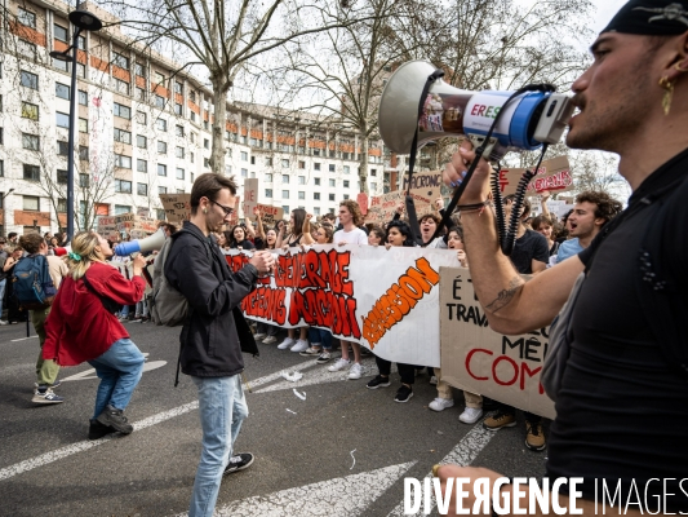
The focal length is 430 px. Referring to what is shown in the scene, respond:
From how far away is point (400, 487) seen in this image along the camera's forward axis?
285cm

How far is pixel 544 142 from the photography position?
3.62ft

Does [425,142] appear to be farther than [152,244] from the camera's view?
No

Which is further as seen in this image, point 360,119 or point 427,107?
point 360,119

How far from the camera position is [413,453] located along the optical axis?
129 inches

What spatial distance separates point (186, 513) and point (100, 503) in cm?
62

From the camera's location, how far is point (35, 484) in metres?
3.06

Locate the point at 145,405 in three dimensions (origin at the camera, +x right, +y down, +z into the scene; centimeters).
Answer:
(-204, 150, 445)

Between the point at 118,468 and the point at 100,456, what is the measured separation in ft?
1.03

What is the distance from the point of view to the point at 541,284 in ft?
3.96

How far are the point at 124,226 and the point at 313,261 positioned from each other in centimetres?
1037

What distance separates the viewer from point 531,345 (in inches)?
142

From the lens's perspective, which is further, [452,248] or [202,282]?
[452,248]

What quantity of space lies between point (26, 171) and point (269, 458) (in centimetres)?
4356

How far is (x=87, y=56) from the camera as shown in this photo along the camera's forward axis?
135 ft

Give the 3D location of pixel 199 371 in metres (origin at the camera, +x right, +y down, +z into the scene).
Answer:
(-0.83, 0.65, 2.48)

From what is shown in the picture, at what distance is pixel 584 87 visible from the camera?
0.93 metres

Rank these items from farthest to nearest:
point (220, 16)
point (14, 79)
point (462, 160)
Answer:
1. point (220, 16)
2. point (14, 79)
3. point (462, 160)

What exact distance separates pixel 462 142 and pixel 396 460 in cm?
268

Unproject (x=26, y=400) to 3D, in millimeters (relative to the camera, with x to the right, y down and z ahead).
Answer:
(-3514, 1565, 4826)

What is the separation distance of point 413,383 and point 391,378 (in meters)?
0.46

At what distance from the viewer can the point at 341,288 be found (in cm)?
561

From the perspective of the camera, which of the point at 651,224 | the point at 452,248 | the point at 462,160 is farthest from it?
the point at 452,248
